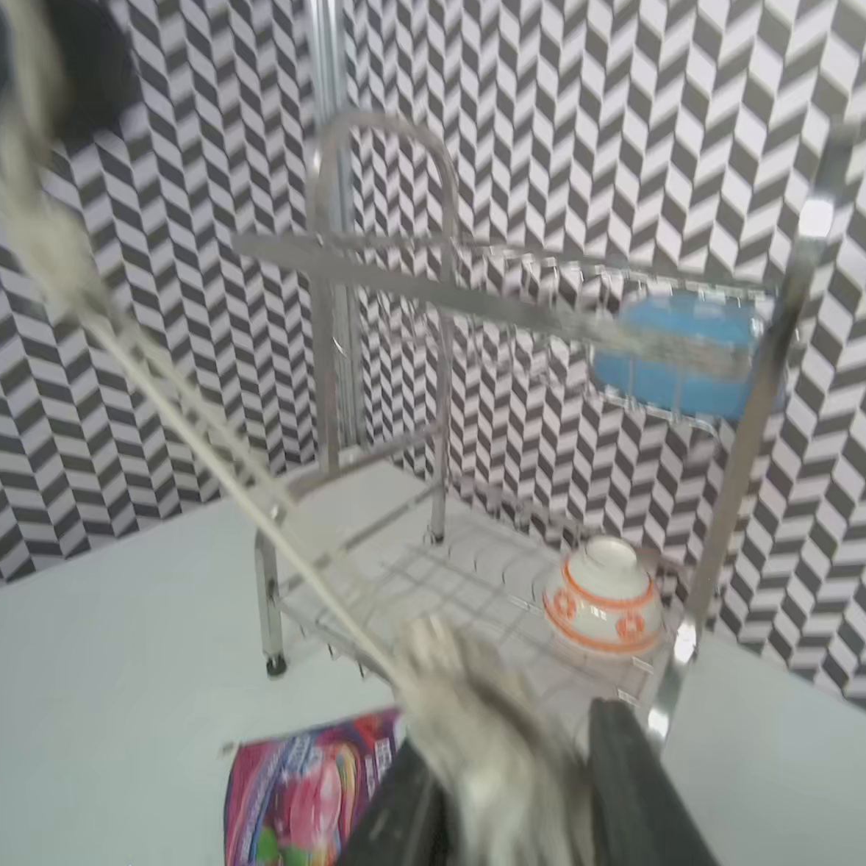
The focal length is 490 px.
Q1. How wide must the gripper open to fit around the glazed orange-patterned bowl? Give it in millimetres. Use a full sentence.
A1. The real-world width of the glazed orange-patterned bowl is close to 96 millimeters.

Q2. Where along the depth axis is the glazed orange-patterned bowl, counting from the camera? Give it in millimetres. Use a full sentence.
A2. From the lens, the glazed orange-patterned bowl is about 419 millimeters away.

